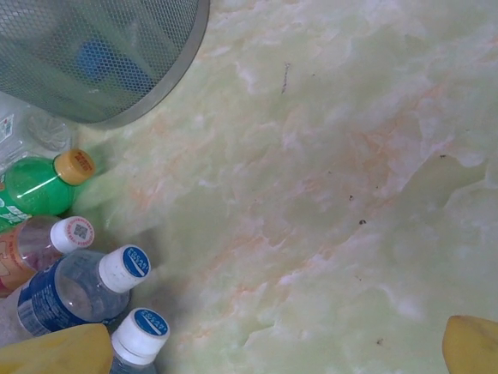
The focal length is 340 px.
What's the horizontal offset of the blue-labelled bottle at pixel column 142, row 334 from the tool tip in this view, in cm? 8.1 cm left
If the end effector travels 12 cm straight along where it's pointed, does it stop short of the green bottle at pixel column 38, row 184? Yep
If I'm looking through this camera, how far away is the blue-labelled bottle at pixel column 142, row 334, in cm? Approximately 20.7 cm
